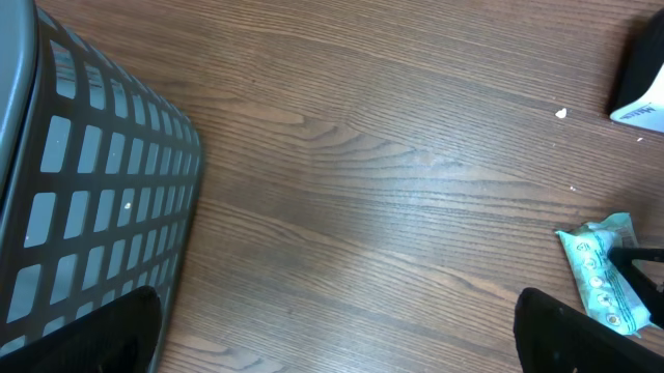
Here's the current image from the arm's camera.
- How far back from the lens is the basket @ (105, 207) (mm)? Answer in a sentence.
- The basket @ (105, 207) is at a depth of 222 millimetres.
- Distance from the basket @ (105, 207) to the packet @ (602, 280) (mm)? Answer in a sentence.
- The segment joining the packet @ (602, 280) and the basket @ (105, 207) has a length of 461 millimetres.
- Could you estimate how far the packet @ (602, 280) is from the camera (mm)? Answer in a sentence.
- The estimated depth of the packet @ (602, 280) from the camera is 351 millimetres.
